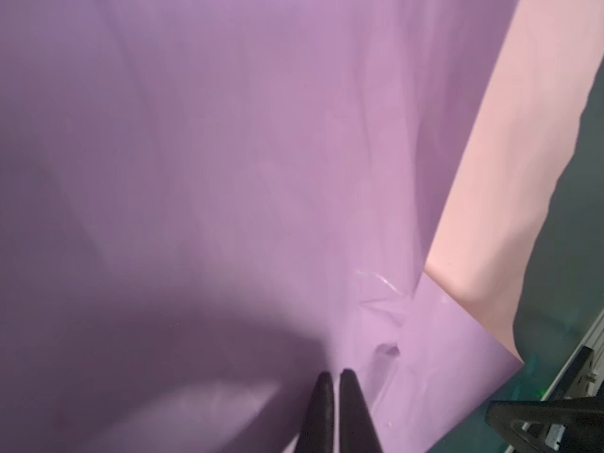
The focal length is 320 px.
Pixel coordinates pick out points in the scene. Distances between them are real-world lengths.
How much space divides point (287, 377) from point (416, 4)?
0.106 meters

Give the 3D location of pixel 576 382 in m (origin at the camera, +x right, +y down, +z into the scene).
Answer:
(0.297, 0.158, 0.317)

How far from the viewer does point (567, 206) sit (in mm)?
211

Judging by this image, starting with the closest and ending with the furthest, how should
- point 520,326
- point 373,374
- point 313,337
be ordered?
point 313,337, point 373,374, point 520,326

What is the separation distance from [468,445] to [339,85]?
24.3cm

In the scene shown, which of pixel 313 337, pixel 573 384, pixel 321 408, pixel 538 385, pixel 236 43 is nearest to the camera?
pixel 236 43

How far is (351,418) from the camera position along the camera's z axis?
0.077 meters

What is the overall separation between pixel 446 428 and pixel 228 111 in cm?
20.2

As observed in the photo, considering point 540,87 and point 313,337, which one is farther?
point 540,87

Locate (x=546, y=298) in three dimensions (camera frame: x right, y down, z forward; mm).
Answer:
(191, 53, 231)

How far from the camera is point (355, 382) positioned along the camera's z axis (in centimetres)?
8.9

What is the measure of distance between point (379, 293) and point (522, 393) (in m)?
0.229

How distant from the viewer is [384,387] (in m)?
0.135

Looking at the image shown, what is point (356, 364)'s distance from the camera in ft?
0.402

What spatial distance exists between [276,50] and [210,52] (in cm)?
1.2

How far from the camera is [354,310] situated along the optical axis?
113 mm

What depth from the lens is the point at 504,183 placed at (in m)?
0.140

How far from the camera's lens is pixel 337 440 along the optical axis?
0.074 metres

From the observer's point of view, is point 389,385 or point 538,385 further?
point 538,385

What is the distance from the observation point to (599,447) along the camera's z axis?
6.97 inches

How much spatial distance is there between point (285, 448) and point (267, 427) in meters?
0.013

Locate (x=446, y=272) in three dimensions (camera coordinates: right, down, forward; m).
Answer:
(0.064, 0.019, 0.136)

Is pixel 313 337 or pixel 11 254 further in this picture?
pixel 313 337
